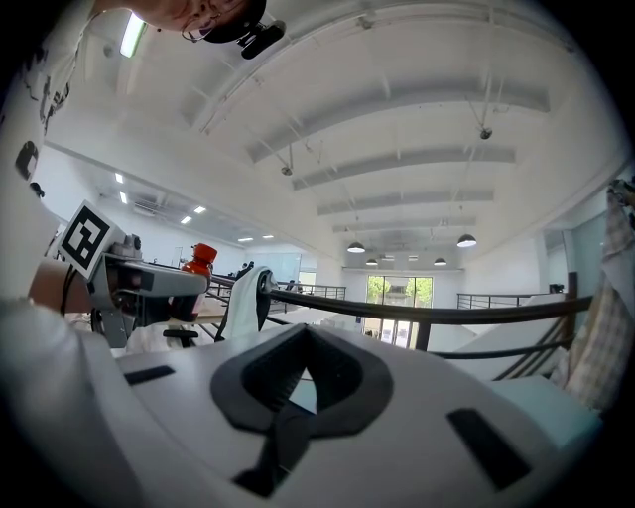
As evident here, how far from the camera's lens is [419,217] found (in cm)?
444.6

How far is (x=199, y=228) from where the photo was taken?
4.81 meters

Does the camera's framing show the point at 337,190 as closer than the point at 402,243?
Yes

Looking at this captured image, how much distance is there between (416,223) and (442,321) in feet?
17.06

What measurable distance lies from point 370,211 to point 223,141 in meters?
4.41

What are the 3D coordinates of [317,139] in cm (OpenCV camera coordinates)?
(10.5, -222.9, 253.0)

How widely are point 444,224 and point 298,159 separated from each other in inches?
197.69

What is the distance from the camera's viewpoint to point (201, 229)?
484.3cm

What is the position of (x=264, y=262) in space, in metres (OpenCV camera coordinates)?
(-1.904, 0.369, 5.768)

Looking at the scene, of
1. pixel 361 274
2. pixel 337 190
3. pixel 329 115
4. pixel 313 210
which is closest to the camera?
pixel 329 115

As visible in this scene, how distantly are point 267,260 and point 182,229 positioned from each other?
11.425ft

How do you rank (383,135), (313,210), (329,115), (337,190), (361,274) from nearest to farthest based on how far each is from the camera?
(329,115)
(383,135)
(337,190)
(313,210)
(361,274)

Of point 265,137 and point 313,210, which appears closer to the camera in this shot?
point 265,137

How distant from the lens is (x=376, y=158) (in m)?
2.85

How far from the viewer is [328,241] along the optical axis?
19.161ft

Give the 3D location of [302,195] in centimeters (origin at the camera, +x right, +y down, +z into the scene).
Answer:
(-32.4, -176.0, 444.4)

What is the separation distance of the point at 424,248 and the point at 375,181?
3.79 m

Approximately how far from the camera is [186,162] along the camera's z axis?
2108mm

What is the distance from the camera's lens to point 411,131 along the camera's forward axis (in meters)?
2.00

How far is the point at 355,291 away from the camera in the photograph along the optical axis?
6110 mm

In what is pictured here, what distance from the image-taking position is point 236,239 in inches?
219.19

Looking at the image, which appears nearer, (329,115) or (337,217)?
(329,115)

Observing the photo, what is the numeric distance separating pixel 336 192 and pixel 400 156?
197.7 centimetres
